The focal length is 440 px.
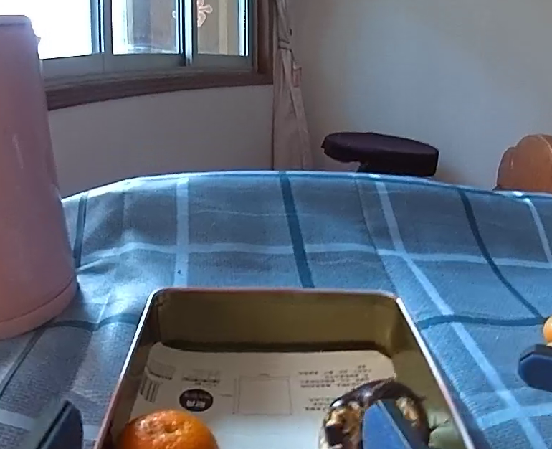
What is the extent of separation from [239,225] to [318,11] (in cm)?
243.5

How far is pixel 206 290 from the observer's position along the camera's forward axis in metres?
0.253

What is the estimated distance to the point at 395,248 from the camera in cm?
41.5

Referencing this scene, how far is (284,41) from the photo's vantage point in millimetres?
2334

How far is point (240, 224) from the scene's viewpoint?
1.334 feet

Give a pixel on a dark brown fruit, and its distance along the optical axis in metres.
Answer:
(343, 429), 0.146 metres

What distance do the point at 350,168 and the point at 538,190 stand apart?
1216 mm

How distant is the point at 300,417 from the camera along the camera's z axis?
0.219 m

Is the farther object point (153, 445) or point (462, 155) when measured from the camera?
point (462, 155)

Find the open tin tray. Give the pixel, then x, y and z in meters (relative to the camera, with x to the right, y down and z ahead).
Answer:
(420, 345), at (0.075, 0.059, 0.210)

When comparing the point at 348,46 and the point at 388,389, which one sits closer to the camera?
the point at 388,389

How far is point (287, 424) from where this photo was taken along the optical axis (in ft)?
0.699

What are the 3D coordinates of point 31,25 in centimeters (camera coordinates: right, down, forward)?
(-17.0, -15.3, 26.0)

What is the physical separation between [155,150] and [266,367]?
1.442m

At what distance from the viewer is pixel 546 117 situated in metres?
2.129

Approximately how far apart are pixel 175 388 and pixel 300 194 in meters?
0.259

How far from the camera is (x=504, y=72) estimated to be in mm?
2159

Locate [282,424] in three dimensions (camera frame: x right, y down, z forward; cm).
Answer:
(0.5, 10.4, 21.3)

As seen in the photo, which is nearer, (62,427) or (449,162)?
(62,427)
